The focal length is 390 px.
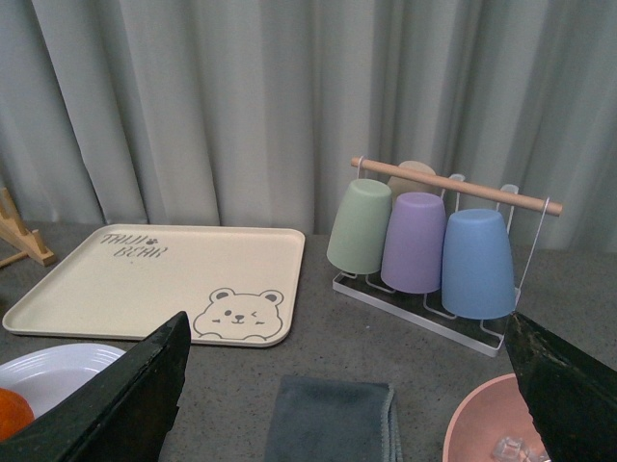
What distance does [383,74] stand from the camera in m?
0.575

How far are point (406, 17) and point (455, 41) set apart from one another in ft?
0.268

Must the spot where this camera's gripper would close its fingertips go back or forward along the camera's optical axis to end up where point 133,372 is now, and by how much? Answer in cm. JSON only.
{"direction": "back", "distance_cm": 2.5}

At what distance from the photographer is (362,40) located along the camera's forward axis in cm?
54.1

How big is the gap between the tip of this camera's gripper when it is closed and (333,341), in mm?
386

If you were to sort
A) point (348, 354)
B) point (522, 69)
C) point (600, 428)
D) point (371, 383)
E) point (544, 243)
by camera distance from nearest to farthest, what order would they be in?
point (600, 428)
point (371, 383)
point (348, 354)
point (522, 69)
point (544, 243)

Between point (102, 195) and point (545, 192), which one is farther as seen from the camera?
point (102, 195)

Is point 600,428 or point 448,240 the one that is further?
point 448,240

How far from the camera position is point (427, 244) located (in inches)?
17.03

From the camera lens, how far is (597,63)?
1.740 feet

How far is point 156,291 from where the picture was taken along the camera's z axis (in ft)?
1.845

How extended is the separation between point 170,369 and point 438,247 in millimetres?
391

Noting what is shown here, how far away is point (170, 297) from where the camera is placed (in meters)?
0.548

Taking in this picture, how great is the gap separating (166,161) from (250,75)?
204 millimetres

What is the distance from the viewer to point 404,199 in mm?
443

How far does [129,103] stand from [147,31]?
0.437 feet

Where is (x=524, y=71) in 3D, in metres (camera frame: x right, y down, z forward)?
(0.304, -0.232, 0.536)

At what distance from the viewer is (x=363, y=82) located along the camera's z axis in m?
0.569

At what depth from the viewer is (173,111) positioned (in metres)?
0.589

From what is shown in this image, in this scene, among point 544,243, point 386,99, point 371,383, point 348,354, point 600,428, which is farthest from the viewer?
point 544,243

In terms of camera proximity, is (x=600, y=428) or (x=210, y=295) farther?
(x=210, y=295)

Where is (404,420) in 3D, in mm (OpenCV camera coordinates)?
(94, 182, 376)

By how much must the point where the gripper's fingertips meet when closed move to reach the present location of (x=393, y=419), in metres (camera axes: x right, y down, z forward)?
(0.072, 0.151, 0.261)

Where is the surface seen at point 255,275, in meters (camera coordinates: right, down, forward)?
(-0.081, 0.061, 0.587)

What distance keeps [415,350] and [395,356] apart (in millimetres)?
27

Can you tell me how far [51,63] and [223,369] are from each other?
536 millimetres

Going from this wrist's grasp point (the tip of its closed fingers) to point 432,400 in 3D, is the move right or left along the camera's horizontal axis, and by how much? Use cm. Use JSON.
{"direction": "right", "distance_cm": 12.0}
